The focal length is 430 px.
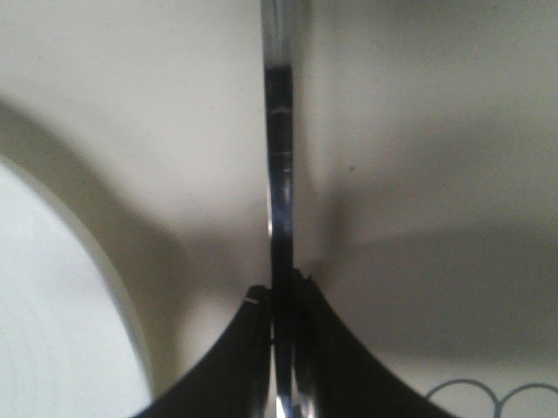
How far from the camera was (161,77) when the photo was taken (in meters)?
0.124

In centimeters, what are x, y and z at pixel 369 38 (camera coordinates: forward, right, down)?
(11.8, 2.5, -4.4)

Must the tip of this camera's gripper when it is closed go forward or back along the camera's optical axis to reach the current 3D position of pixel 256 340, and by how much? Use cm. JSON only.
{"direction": "back", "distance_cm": 3.1}

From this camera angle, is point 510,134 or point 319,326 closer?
point 319,326

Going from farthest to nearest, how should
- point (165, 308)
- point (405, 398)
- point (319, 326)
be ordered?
point (165, 308), point (319, 326), point (405, 398)

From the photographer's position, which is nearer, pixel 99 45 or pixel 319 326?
pixel 319 326

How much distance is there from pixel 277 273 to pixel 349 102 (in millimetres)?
53

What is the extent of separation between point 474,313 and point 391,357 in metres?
0.028

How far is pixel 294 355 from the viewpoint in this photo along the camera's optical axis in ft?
0.372

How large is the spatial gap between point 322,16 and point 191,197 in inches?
2.50

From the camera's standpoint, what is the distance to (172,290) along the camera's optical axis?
13.5cm

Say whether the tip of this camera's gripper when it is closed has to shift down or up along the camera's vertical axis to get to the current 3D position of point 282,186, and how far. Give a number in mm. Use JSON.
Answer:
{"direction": "up", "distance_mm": 35}

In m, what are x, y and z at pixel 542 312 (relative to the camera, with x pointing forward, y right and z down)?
(0.127, 0.078, 0.033)

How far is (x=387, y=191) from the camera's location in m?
0.125

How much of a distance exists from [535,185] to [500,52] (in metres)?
0.038

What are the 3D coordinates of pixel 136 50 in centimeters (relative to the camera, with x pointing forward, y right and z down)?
(12.3, -4.0, -4.2)

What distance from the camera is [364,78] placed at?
0.120 metres

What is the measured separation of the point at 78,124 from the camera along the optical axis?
127 mm

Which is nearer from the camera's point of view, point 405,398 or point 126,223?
point 405,398

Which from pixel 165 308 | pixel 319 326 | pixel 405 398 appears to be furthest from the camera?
pixel 165 308

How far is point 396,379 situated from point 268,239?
0.066 meters

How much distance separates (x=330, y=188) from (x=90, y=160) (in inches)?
2.83

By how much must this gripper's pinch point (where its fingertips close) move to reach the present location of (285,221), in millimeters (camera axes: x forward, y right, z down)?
(8, 0, -25)

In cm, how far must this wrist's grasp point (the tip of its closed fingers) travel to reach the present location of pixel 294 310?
0.2

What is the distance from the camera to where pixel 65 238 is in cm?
13.0

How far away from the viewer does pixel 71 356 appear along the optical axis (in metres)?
0.141

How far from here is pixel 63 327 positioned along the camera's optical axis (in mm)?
139
